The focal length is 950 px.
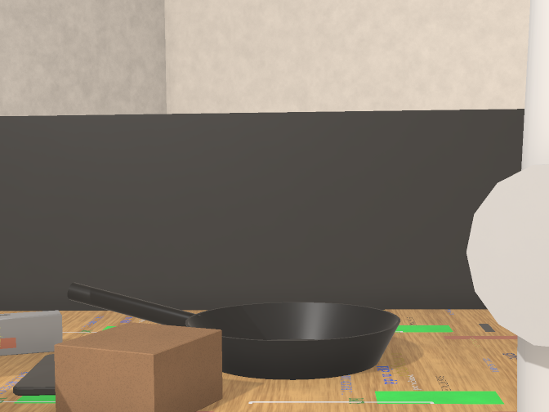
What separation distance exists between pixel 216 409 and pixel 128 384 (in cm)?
9.7

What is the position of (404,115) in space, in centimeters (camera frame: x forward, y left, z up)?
(136.1, -18.7, 13.0)

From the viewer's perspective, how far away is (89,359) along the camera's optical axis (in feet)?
2.683

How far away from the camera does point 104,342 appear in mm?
841

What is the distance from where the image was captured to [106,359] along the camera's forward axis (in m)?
0.810

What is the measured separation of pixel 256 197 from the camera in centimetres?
138.0

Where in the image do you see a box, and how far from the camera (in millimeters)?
(140, 369), 795 millimeters

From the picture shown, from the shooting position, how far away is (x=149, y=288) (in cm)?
139.6

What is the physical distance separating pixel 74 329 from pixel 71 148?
0.285 meters

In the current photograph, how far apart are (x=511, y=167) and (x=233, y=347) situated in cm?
58.3

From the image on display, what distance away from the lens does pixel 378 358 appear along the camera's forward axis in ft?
3.350

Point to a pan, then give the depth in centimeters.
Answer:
(273, 327), 115.9 centimeters

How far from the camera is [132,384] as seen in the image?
799 mm

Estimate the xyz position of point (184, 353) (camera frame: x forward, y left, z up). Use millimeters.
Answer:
(833, 79, -130)

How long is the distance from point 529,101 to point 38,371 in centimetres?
63.1

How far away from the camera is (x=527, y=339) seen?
52.1cm
